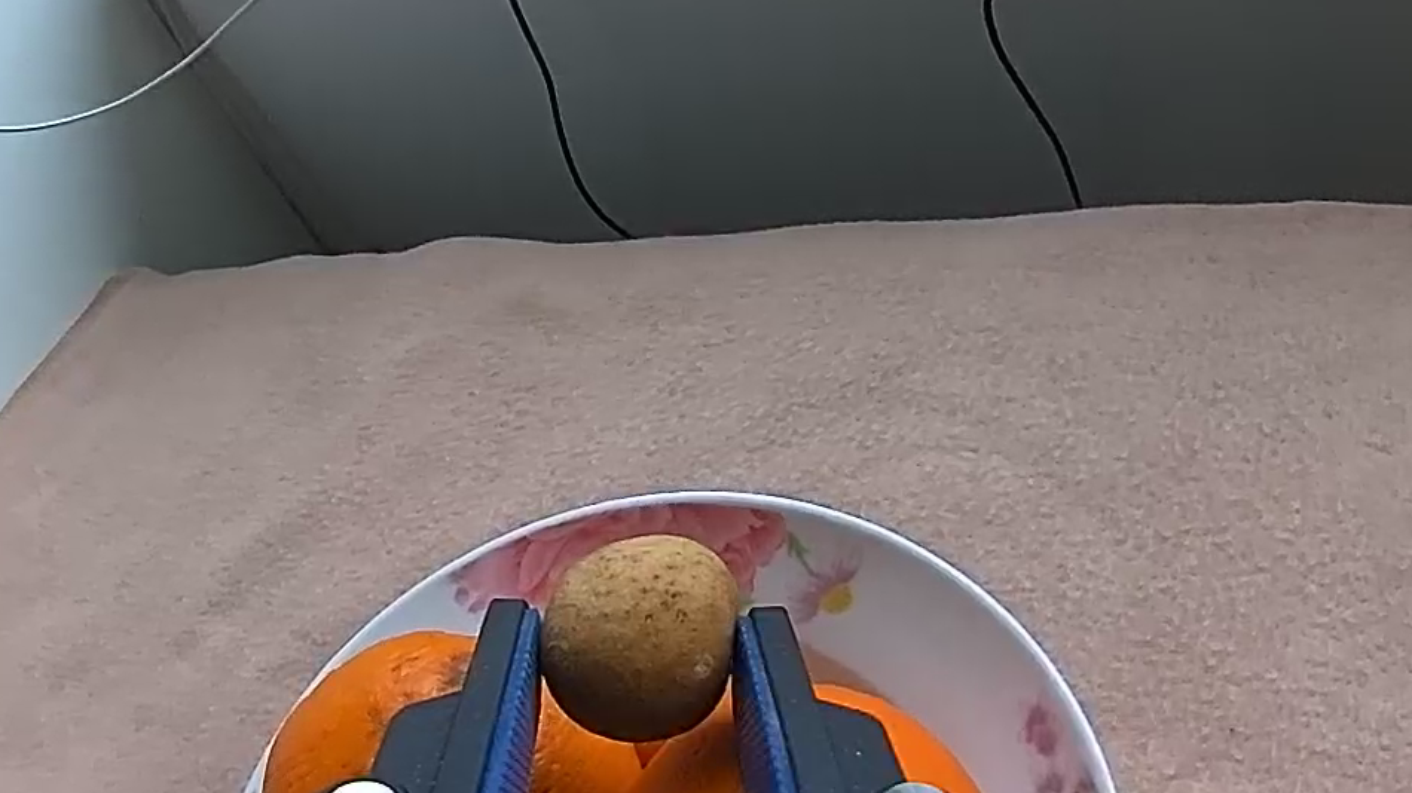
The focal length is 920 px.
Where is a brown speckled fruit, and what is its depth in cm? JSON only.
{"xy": [641, 640], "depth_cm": 11.0}
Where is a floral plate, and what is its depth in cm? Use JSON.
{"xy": [1054, 697], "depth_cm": 13.5}
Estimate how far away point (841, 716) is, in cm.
9.3
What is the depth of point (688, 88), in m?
0.415
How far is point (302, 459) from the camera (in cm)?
30.7
